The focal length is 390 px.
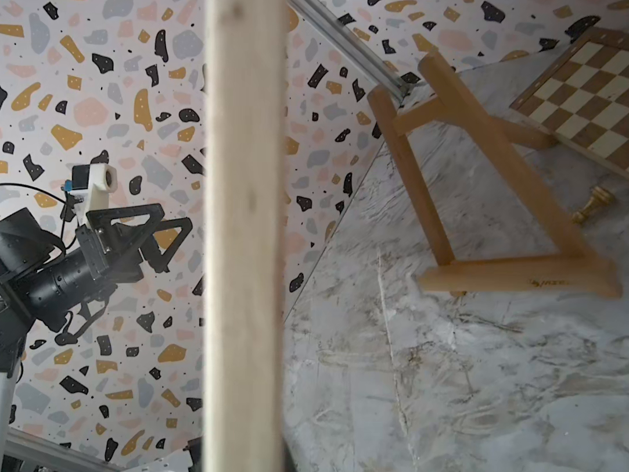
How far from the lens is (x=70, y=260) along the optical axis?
1.334ft

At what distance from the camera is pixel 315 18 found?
2.683 feet

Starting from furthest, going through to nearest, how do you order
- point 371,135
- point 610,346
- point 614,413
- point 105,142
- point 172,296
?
point 371,135, point 172,296, point 105,142, point 610,346, point 614,413

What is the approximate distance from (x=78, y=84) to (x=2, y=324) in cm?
47.9

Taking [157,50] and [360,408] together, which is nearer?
[360,408]

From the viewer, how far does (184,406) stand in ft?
2.833

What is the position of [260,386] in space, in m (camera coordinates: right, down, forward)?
(-0.008, 0.019, 0.052)

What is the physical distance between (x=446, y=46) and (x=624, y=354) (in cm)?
55.7

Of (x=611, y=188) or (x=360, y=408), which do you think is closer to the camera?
(x=611, y=188)

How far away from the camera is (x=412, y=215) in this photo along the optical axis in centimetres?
69.5

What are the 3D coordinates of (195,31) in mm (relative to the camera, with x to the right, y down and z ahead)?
(-241, -384, 749)

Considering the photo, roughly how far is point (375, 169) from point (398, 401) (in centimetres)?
45.0

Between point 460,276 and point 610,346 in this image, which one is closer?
point 610,346

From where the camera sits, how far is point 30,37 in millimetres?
629

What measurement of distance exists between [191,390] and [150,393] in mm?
91

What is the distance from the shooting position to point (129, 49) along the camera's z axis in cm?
70.4

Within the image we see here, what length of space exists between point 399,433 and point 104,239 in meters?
0.417

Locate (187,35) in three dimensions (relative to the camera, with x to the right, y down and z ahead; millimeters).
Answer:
(-255, -374, 744)

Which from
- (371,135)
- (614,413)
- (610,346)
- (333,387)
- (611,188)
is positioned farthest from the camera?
(371,135)

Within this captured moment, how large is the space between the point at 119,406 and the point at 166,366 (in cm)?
12.6

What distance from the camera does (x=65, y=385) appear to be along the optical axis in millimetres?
736

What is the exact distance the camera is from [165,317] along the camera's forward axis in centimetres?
81.1

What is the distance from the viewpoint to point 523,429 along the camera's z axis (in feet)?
1.394
